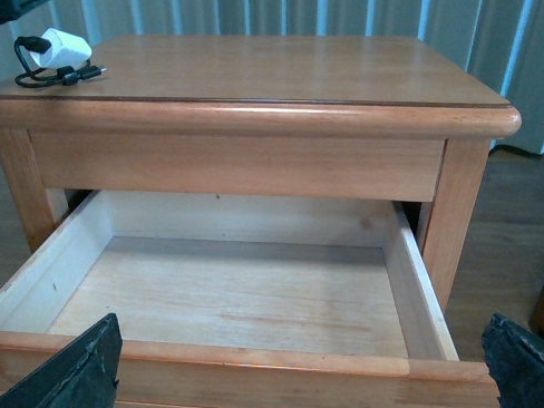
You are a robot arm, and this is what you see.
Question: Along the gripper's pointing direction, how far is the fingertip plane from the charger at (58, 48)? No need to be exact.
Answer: 0.36 m.

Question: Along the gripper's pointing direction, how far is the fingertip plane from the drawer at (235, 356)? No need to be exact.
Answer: 0.11 m.

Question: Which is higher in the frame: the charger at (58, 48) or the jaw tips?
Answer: The charger at (58, 48).

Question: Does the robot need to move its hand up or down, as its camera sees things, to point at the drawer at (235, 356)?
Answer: Down.

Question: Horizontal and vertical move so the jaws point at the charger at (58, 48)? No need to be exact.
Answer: 0.19 m to the left, then 0.01 m up.

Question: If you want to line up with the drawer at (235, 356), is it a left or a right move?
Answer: Left.

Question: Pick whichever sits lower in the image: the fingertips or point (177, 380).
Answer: Point (177, 380).

